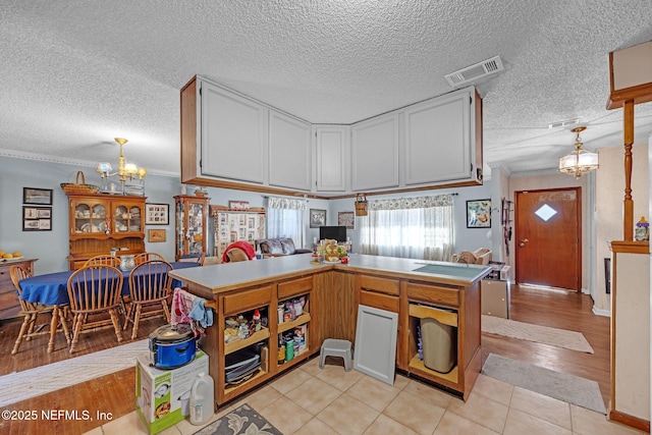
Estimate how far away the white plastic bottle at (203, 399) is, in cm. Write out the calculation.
Edge pixels: (202, 372), (201, 425)
True size ≈ 34.0 cm
Size in the image = √((202 − 201)² + (425 − 372)²) = 53 px
Focal length ≈ 260 px
Distance from the camera = focal length × true size ÷ size in the image = 260 × 34.0 ÷ 53 = 166.8 cm
